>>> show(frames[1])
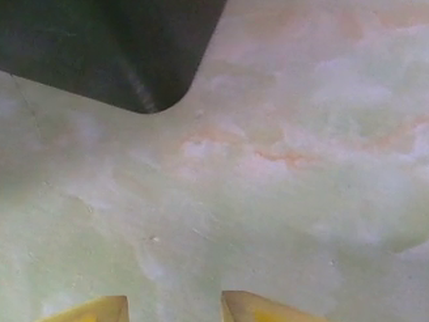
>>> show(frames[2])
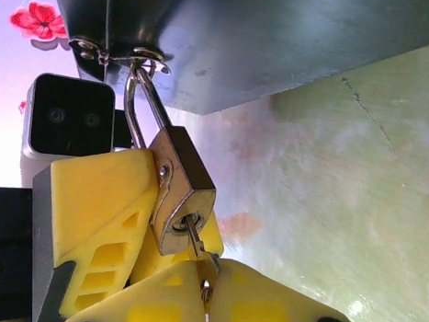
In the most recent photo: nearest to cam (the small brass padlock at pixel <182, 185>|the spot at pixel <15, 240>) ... The small brass padlock at pixel <182, 185>.
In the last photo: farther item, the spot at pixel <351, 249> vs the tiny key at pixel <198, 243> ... The spot at pixel <351, 249>.
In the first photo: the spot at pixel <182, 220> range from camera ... 131 millimeters.
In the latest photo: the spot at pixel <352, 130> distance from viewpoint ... 148 millimeters.
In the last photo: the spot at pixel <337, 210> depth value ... 157 millimeters.
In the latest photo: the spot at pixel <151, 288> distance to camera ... 77 millimeters.
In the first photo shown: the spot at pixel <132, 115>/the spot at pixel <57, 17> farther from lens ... The spot at pixel <132, 115>.
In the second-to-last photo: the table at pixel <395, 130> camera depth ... 130 millimeters.
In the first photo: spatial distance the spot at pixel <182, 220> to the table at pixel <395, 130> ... 58 millimeters.
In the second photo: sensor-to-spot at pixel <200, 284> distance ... 79 millimeters.
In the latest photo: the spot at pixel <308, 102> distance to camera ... 182 millimeters.
